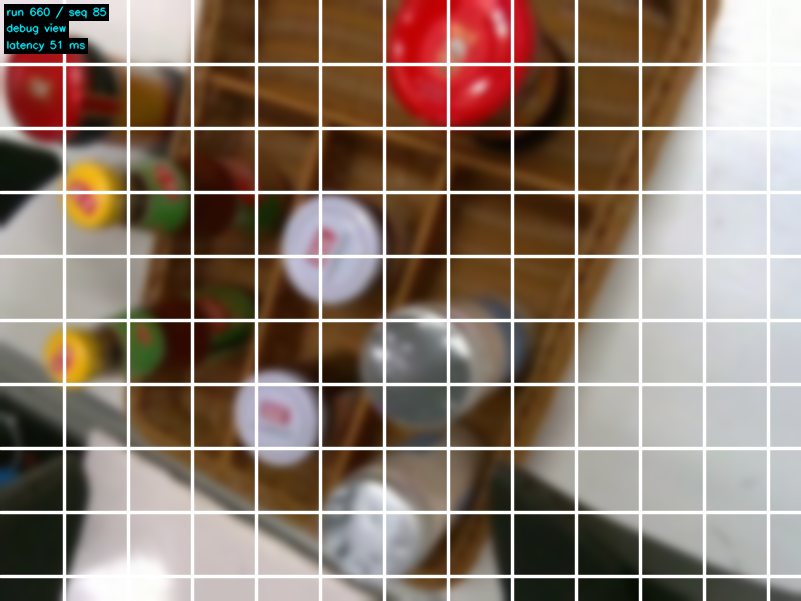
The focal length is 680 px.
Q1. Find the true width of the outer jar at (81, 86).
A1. 0.060 meters

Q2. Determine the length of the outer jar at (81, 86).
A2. 0.111 meters

